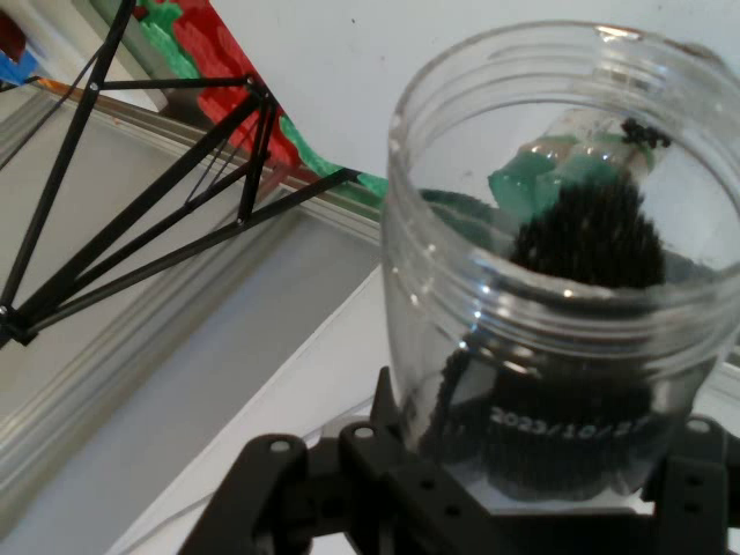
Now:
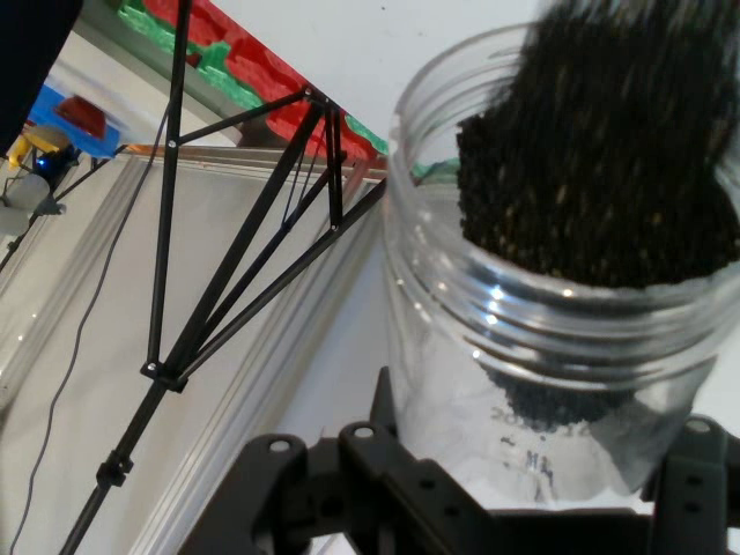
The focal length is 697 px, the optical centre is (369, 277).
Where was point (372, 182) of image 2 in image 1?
[288, 189]
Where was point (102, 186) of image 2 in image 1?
[0, 112]
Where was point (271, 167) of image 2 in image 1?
[188, 144]
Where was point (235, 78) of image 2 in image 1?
[178, 44]
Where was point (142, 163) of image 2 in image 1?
[50, 101]
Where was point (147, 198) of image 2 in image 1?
[45, 137]
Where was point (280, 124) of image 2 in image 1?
[211, 104]
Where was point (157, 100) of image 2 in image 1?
[90, 40]
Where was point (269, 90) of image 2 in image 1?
[210, 67]
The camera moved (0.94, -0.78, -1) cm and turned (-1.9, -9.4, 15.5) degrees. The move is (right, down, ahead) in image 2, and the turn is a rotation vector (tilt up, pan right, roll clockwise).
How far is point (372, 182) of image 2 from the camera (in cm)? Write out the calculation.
In image 1: (288, 189)
Lens distortion: small
With the camera's turn undone = (288, 189) rotated by (1.9, 9.4, -15.5) degrees = (378, 176)
Disparity in x = 378 - 372 = 6 px, too small to triangulate
Depth by eye ≈ 115.1 cm
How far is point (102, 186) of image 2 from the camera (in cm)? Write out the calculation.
In image 1: (0, 112)
Lens distortion: small
With the camera's turn undone = (0, 112) rotated by (1.9, 9.4, -15.5) degrees = (102, 184)
Disparity in y = 184 - 186 = -2 px, too small to triangulate
Depth by eye ≈ 245.4 cm
